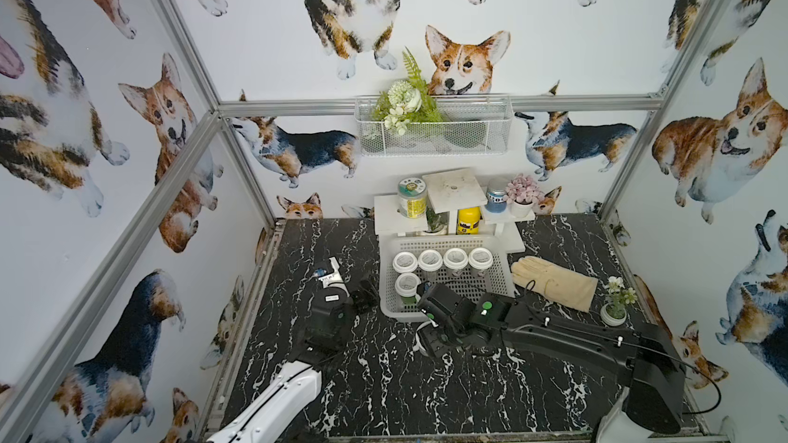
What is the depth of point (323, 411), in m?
0.833
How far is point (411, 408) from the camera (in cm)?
83.4
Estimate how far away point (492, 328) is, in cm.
54.2
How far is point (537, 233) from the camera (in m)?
1.203
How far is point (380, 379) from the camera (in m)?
0.884
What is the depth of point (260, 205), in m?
1.177
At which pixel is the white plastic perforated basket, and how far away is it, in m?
(499, 281), 0.987 m
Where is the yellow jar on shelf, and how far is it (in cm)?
(468, 220), 109.9 cm
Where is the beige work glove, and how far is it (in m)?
(545, 276), 1.077 m
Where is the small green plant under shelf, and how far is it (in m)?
(435, 221), 1.124 m
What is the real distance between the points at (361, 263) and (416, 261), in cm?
20.2
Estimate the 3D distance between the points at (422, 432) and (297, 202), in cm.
84.0
